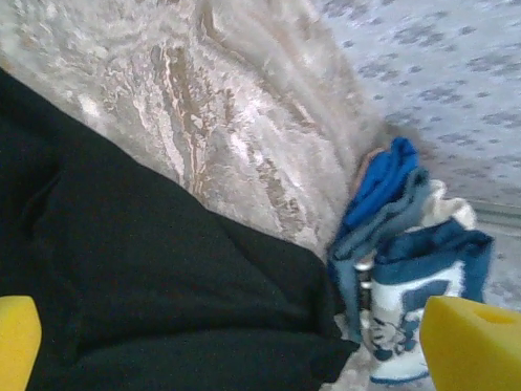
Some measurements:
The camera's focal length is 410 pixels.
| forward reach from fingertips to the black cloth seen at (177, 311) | 7.3 in |
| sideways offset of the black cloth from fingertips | 1.6 in left |
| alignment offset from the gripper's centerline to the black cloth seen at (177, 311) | 1.6 in left; 7.3 in down |
